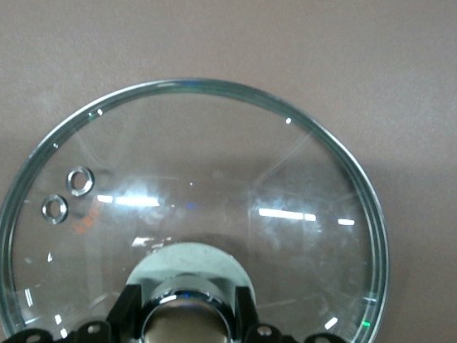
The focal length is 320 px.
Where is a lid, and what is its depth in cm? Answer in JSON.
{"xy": [165, 164], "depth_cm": 19.3}
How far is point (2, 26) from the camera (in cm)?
17.9
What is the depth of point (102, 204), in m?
0.20
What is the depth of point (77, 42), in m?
0.18
